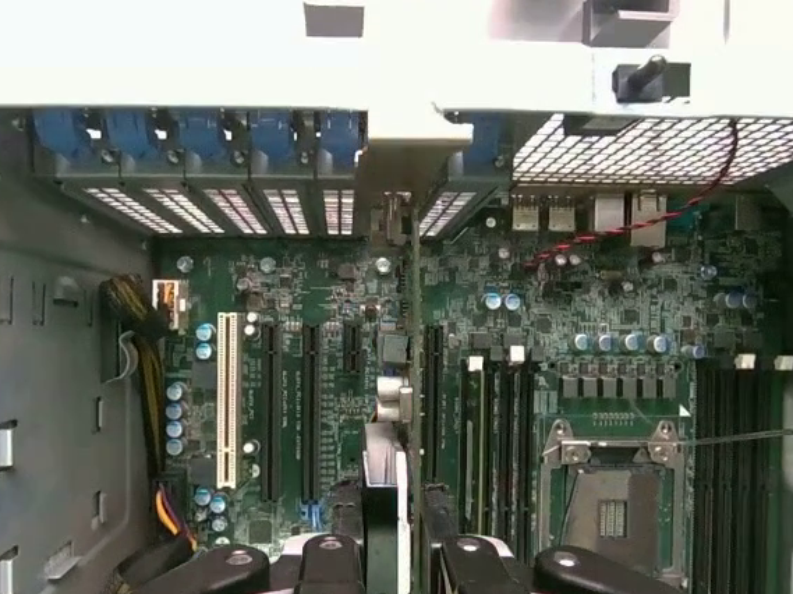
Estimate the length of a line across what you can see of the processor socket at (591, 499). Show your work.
True size ≈ 7.5 cm
Endpoints: (540, 498), (682, 502)
Size in pixels = √((682 − 540)² + (502 − 498)²) = 142 px
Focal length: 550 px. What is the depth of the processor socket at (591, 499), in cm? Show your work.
Depth = focal length × true size ÷ size in pixels = 550 × 7.5 ÷ 142 = 29.0 cm
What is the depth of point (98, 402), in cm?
22.0
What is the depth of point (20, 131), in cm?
16.2
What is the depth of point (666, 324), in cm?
28.4
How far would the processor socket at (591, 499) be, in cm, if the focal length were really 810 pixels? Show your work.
Depth = focal length × true size ÷ size in pixels = 810 × 7.5 ÷ 142 = 42.8 cm
